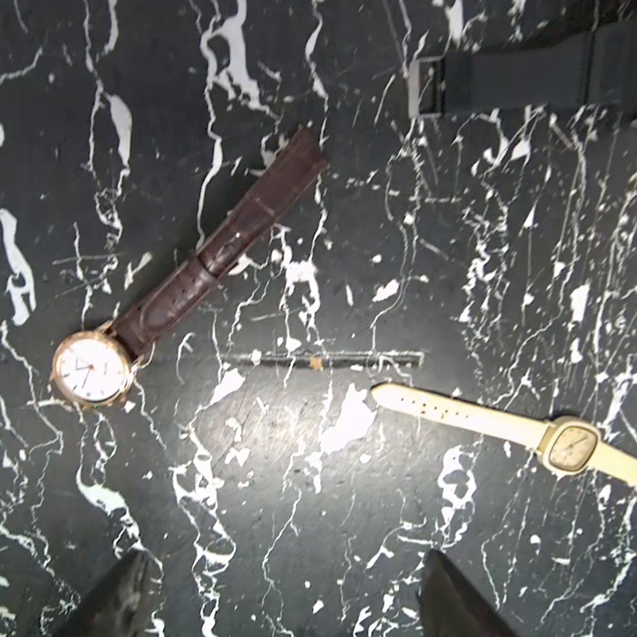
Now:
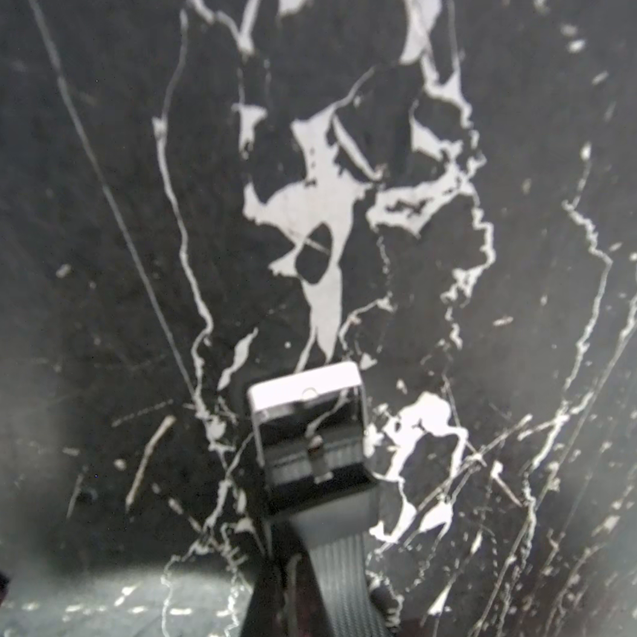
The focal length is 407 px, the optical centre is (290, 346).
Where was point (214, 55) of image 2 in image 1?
out of view
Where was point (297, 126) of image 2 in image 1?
out of view
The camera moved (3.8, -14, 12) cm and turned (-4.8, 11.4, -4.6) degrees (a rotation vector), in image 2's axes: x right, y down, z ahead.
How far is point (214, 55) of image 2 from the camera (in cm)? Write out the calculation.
Same point in image 1: out of view, so can't triangulate
Estimated depth ≈ 5.6 cm
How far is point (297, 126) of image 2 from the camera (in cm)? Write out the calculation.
Same point in image 1: out of view, so can't triangulate
Estimated depth ≈ 6.3 cm
